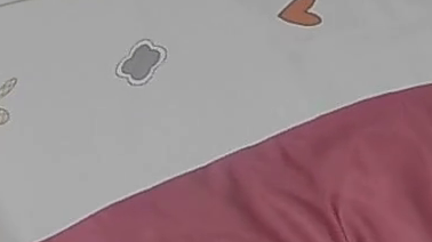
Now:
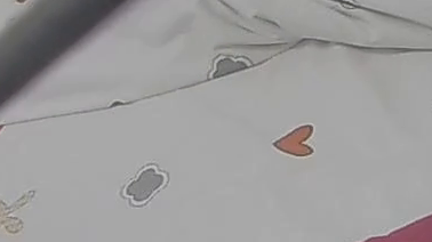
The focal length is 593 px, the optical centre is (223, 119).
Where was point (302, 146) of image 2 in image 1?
[307, 15]
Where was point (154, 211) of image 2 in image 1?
[155, 88]
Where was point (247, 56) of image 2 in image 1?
out of view
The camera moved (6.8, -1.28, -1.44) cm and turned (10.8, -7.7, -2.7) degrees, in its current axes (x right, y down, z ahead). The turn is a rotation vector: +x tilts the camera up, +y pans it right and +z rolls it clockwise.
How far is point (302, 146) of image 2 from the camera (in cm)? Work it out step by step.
In image 1: (307, 15)
Lens distortion: small
Corrected for the turn = (307, 15) rotated by (-10.8, 7.7, 2.7) degrees = (391, 133)
Disparity in x = 391 - 302 = 89 px
Pixels from centre = 391 - 223 = 168 px
Depth = (focal length * move right - pixels from centre * move ahead) / disparity = (593 * 6.8 - 168 * (-1.44)) / 89 = (4032.4 - (-241.92)) / 89 = 4274.32 / 89 = 48.0 cm
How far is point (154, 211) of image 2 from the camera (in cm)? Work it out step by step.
In image 1: (155, 88)
Lens distortion: small
Corrected for the turn = (155, 88) rotated by (-10.8, 7.7, 2.7) degrees = (234, 199)
Disparity in x = 234 - 154 = 80 px
Pixels from centre = 234 - 223 = 11 px
Depth = (focal length * move right - pixels from centre * move ahead) / disparity = (593 * 6.8 - 11 * (-1.44)) / 80 = (4032.4 - (-15.84)) / 80 = 4048.24 / 80 = 50.6 cm
